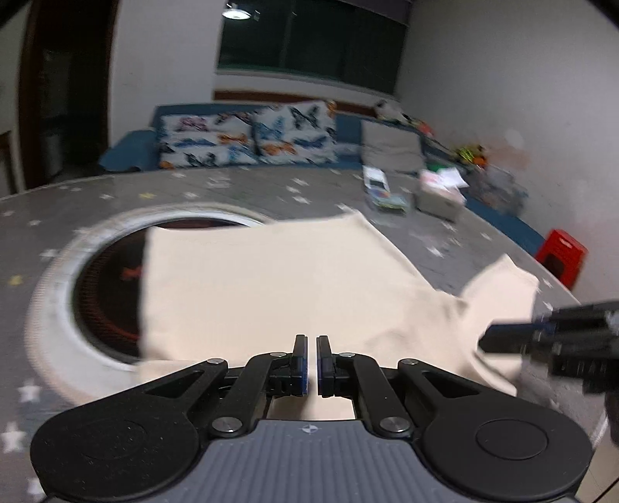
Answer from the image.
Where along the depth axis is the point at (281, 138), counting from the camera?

178.9 centimetres

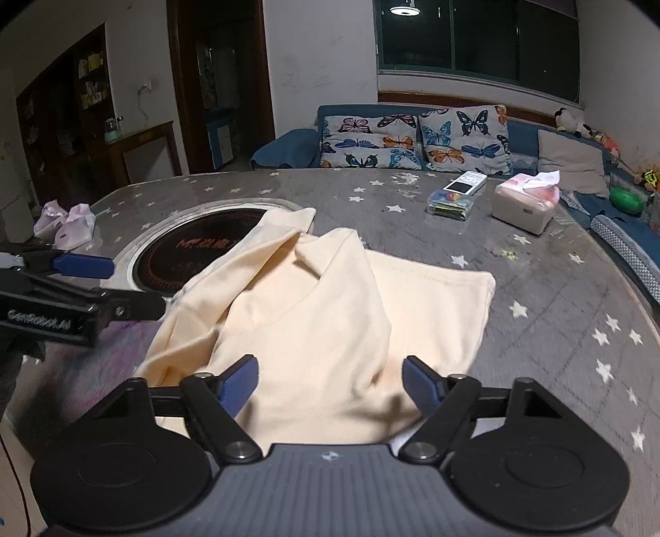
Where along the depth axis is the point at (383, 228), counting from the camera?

40.2 centimetres

